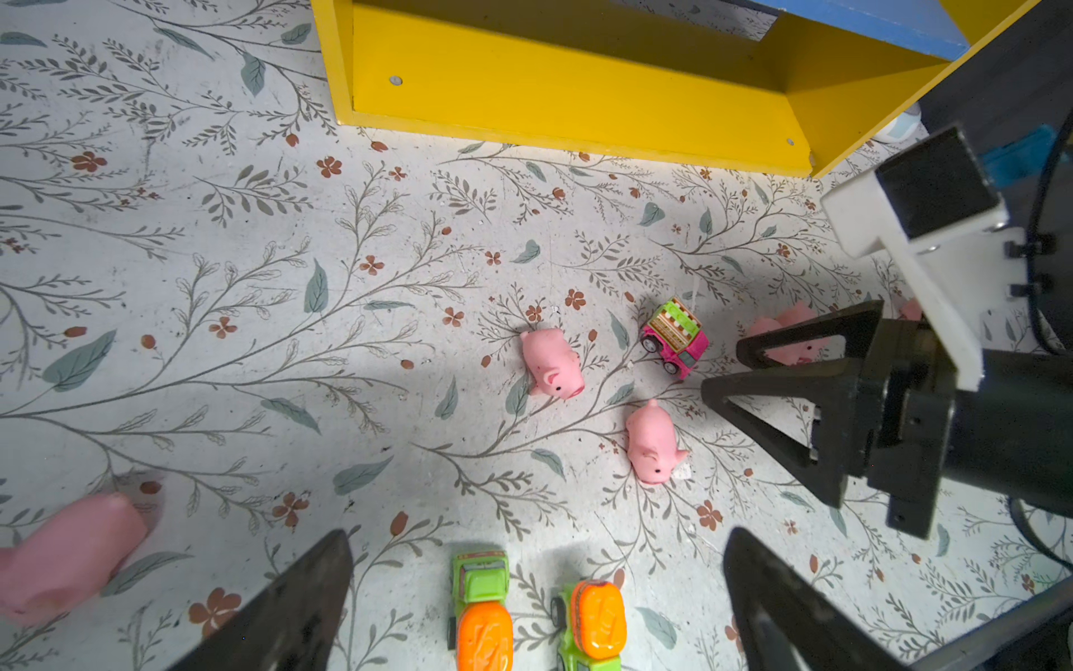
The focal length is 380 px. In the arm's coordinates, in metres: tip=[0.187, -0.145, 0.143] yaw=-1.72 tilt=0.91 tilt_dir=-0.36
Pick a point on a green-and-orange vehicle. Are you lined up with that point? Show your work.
Green-and-orange vehicle: at (587, 609)
Spot straight below the gripper: (469, 532)
Gap right in the image ≈ 0.055 m
Gap up in the image ≈ -0.032 m
Image right, in the arm's axes = (cos(yaw), sin(yaw)) = (cos(-1.72), sin(-1.72)) = (-0.149, -0.989)
Image up, in the arm's axes = (-sin(yaw), cos(yaw)) = (0.989, -0.149)
Move = gap right · image right + gap up · image up = 0.055 · (-0.149, -0.989) + (-0.032) · (0.989, -0.149) = (-0.040, -0.050) m
Target = tip + move = (0.187, -0.145) + (-0.040, -0.050) = (0.147, -0.195) m
Distance to move = √((-0.040)² + (-0.050)²) = 0.064 m
Lined up (within 0.02 m)? 0.064 ≥ 0.02, so no
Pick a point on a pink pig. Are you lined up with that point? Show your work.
Pink pig: at (654, 450)
Spot straight below the gripper: (469, 532)
Gap right in the image ≈ 0.107 m
Gap up in the image ≈ 0.041 m
Image right, in the arm's axes = (cos(yaw), sin(yaw)) = (cos(-1.72), sin(-1.72)) = (-0.149, -0.989)
Image up, in the arm's axes = (-sin(yaw), cos(yaw)) = (0.989, -0.149)
Move = gap right · image right + gap up · image up = 0.107 · (-0.149, -0.989) + 0.041 · (0.989, -0.149) = (0.025, -0.112) m
Target = tip + move = (0.187, -0.145) + (0.025, -0.112) = (0.212, -0.257) m
Distance to move = √(0.025² + (-0.112)²) = 0.115 m
Lined up (within 0.02 m)? 0.115 ≥ 0.02, so no
